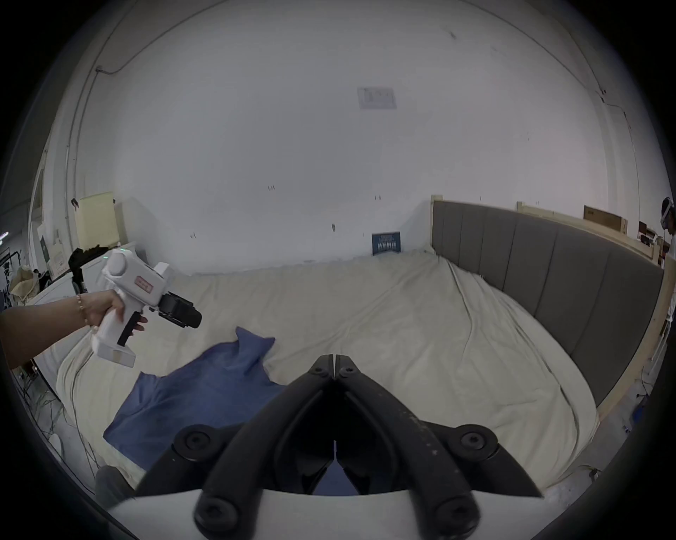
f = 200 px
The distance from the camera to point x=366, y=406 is 6.2 cm.
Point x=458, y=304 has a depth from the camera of 54.1 cm.
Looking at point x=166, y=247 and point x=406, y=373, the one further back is point x=166, y=247.
